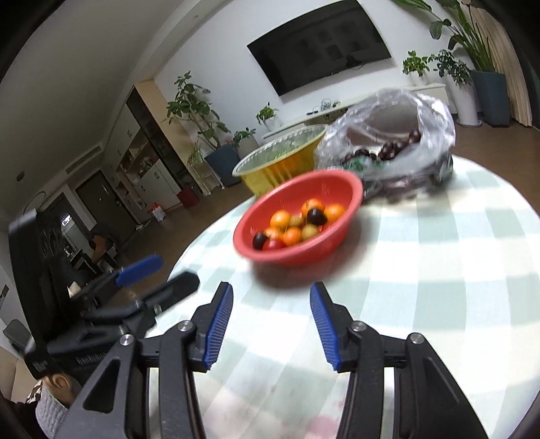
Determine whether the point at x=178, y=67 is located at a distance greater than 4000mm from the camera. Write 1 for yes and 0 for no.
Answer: 0
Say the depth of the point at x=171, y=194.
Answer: 356.6cm from the camera.
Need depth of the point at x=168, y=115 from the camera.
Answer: 213.3cm, roughly.
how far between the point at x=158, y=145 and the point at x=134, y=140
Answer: It's about 81.1cm.
